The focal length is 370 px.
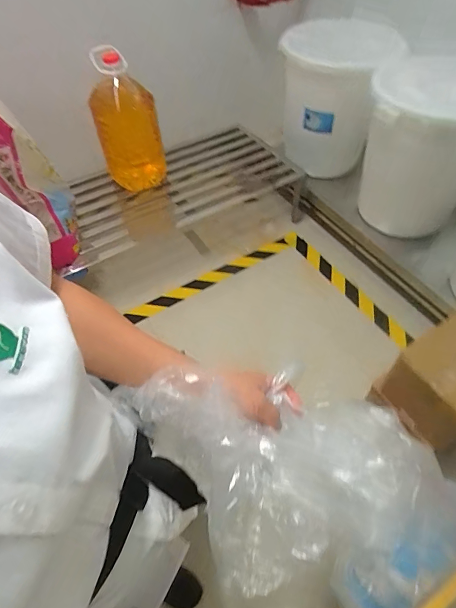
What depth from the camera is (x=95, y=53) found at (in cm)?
139.9

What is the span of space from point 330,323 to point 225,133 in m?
1.305

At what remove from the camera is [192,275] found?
1.891 meters

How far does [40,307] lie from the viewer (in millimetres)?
263

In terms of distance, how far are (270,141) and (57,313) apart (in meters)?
2.426

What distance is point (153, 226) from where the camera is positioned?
190.0 cm

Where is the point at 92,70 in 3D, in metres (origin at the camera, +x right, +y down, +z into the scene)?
(-0.522, -0.897, 1.429)

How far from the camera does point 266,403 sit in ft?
1.344

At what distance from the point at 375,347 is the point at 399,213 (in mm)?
587

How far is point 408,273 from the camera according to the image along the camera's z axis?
162.8 cm

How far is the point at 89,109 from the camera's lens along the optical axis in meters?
1.549

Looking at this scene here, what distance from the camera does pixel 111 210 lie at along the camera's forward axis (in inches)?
71.84

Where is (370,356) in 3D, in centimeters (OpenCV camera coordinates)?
(61.4, 22.4, 159.5)

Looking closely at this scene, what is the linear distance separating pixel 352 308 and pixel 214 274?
2.203 feet

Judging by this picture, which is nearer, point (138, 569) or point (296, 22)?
point (138, 569)

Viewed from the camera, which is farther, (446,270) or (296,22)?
(296,22)

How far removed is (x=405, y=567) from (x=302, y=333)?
3.334 ft

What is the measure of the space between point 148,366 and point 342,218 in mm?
1614

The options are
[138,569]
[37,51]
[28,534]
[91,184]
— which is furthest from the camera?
[91,184]

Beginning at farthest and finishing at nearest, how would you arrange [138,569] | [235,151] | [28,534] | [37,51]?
[235,151], [37,51], [138,569], [28,534]

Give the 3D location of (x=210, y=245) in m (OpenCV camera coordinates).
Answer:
(-0.089, -0.299, 1.896)

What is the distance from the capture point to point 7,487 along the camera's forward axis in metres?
0.200

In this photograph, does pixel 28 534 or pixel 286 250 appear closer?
pixel 28 534
